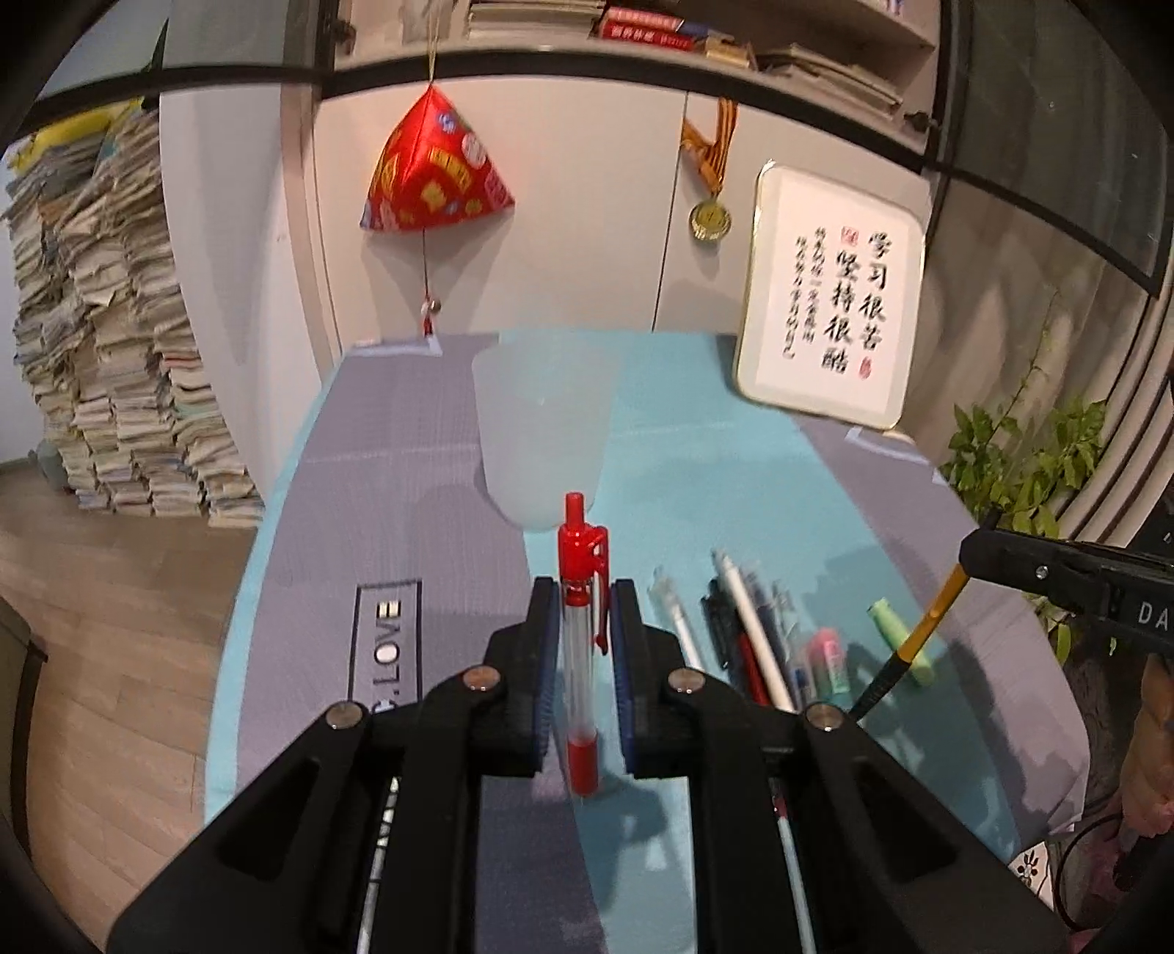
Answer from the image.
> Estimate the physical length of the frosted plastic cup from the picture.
End to end, the frosted plastic cup spans about 118 millimetres.
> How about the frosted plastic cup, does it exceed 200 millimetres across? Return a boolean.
false
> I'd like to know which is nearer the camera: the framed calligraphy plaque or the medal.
Of the framed calligraphy plaque and the medal, the shallower in depth is the framed calligraphy plaque.
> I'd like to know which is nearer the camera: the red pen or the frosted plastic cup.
Depth-wise, of the red pen and the frosted plastic cup, the nearer is the red pen.
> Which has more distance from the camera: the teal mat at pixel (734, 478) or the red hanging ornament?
Between the red hanging ornament and the teal mat, the more distant from the lens is the red hanging ornament.
